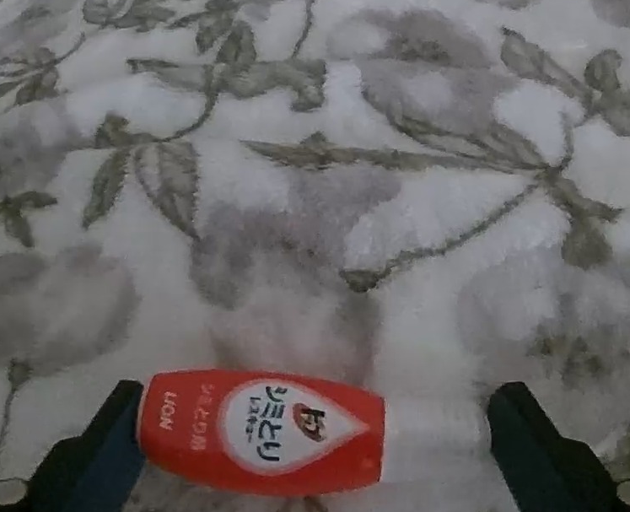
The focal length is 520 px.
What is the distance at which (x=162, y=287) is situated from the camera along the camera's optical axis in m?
0.140

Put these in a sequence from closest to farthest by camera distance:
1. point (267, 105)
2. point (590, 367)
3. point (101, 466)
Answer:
point (101, 466)
point (590, 367)
point (267, 105)

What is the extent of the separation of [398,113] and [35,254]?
12.5 centimetres

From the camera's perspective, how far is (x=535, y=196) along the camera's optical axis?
0.422 ft

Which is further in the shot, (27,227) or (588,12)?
(588,12)

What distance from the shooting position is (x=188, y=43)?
19.5 cm

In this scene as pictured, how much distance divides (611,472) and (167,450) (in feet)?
0.340

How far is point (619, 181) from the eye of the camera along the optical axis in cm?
14.3

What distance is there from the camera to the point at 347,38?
0.612ft

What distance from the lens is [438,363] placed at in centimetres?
12.4

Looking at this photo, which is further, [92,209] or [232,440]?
[92,209]

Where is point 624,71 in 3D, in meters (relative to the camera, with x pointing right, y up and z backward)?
(0.122, 0.072, -0.169)

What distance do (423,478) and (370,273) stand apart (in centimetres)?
5.4

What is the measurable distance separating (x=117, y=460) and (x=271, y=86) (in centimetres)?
13.0

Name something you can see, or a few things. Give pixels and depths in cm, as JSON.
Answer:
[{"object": "floral blanket", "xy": [391, 159], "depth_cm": 14.3}, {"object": "little red bottle", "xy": [263, 443], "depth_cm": 9.9}]

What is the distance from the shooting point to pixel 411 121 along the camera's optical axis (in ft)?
0.518

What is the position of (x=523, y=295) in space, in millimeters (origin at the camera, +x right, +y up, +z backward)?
(54, -10, -126)

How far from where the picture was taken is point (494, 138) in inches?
6.01
